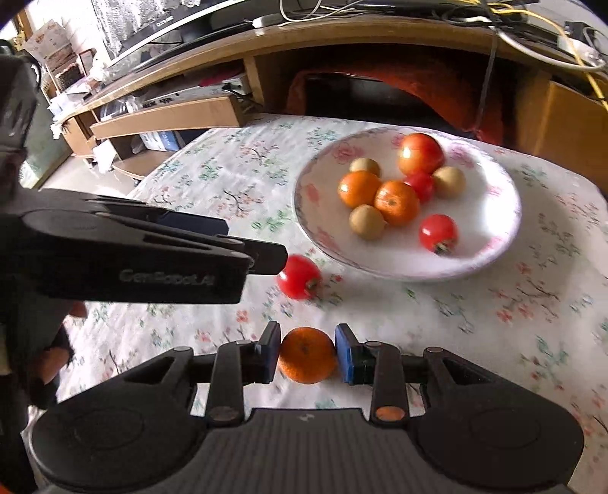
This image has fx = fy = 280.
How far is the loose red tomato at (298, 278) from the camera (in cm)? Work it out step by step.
True size: about 2.8 cm
Opposite edges: (289, 297), (309, 259)
Apparent size = sqrt((309 - 289)^2 + (297 - 259)^2) = 43 px
Depth = focal length * true size / apparent size = 280 * 2.8 / 43 = 18.2 cm
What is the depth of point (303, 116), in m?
0.370
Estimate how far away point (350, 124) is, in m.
0.331
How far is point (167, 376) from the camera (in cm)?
6.7
